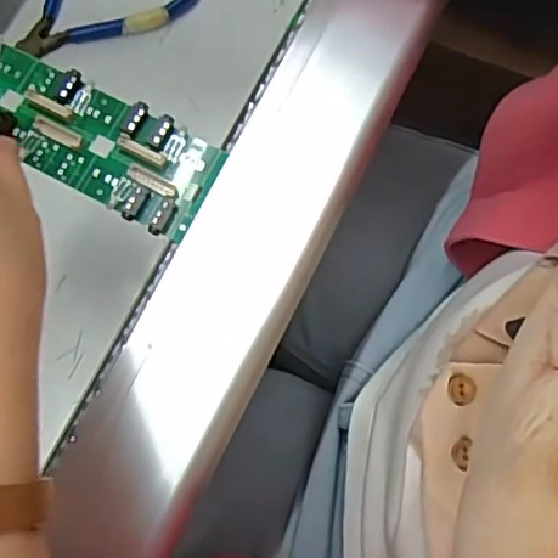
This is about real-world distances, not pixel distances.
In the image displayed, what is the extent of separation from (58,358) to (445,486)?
0.197m

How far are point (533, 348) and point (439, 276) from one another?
7.25 inches

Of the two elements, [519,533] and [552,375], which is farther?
[552,375]

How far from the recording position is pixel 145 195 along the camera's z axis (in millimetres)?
271

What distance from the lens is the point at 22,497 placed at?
16.1cm

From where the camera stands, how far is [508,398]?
232mm

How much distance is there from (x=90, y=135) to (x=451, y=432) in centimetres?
18.4

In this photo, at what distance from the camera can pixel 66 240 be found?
37.3 centimetres

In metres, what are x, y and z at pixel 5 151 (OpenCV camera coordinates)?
(-0.093, -0.044, 0.236)

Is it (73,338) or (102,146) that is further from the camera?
(73,338)

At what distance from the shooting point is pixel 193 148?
0.279 m

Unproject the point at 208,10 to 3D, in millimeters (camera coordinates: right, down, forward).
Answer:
(-45, -170, 443)

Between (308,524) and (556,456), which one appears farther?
(308,524)

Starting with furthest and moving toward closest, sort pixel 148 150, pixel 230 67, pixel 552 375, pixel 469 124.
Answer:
pixel 469 124 → pixel 230 67 → pixel 148 150 → pixel 552 375

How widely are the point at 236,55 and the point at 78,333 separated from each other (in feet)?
0.686

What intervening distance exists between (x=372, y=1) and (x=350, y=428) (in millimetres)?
213

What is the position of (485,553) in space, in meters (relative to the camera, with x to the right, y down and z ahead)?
(0.059, 0.079, 0.213)

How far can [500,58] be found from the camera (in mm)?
897

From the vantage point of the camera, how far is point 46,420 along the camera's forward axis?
35.0 cm

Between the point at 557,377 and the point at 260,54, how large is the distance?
303 millimetres

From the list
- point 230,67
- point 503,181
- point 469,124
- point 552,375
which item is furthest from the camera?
point 469,124

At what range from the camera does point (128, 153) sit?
0.277 metres

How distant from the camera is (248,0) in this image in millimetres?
441
